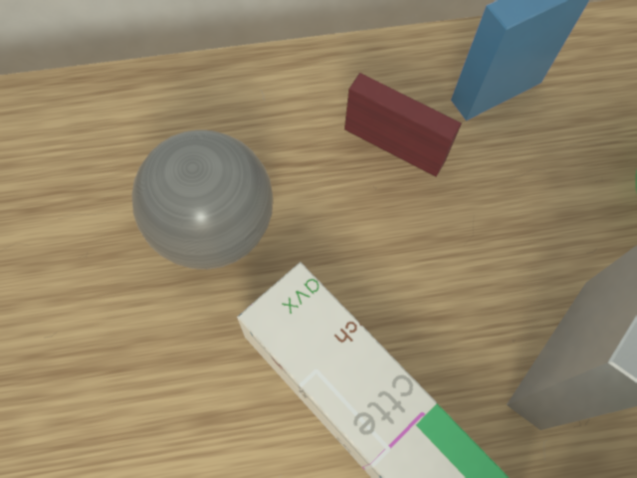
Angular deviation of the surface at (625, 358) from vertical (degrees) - 90°
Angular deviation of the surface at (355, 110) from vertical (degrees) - 0°
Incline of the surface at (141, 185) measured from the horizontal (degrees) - 49°
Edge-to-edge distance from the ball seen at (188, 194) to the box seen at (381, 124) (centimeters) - 6 cm
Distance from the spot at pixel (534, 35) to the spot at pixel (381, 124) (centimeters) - 9 cm
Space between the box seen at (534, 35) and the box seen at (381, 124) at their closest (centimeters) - 3 cm
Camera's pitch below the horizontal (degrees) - 69°
